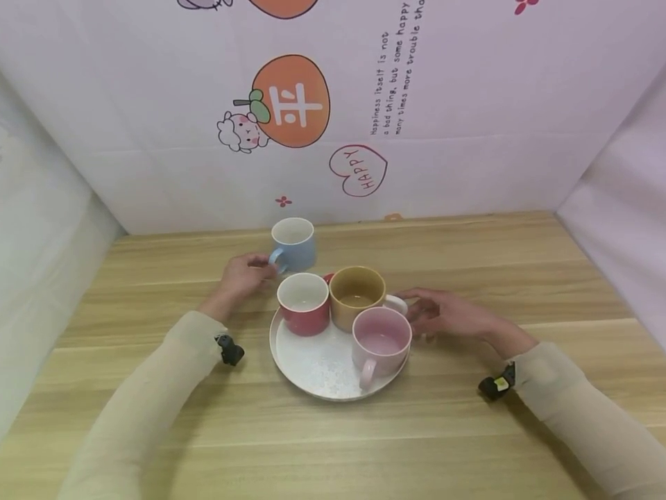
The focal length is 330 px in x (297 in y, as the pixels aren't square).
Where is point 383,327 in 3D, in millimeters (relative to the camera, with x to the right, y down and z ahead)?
(74, 126, 489)

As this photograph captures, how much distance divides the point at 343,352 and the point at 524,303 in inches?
13.39

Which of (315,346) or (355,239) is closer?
(315,346)

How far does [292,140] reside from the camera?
0.58 m

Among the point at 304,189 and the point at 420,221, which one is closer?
the point at 304,189

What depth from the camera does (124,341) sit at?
0.56 metres

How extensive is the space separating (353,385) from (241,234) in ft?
1.48

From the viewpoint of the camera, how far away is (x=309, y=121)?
555 mm

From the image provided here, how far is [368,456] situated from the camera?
44.5 centimetres

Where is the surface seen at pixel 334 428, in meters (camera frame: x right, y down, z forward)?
(0.002, 0.279, 0.465)

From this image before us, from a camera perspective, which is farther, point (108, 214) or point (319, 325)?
point (108, 214)

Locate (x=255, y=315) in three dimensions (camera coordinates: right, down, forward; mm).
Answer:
(-142, 132, 593)

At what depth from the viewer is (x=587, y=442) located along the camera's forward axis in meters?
0.38

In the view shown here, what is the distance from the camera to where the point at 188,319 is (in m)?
0.44

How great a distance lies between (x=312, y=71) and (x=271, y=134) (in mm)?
132

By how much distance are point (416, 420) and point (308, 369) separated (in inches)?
6.75

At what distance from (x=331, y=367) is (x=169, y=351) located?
23.8 centimetres

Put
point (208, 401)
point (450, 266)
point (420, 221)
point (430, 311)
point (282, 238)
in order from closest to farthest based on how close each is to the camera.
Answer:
point (208, 401), point (430, 311), point (282, 238), point (450, 266), point (420, 221)

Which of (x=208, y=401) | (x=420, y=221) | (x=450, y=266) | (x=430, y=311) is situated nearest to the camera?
(x=208, y=401)

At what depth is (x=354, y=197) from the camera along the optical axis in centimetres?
70.5

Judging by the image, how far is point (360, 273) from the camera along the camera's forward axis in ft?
1.68

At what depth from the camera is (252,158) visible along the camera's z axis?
60.9 cm

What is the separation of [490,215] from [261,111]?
0.56 m
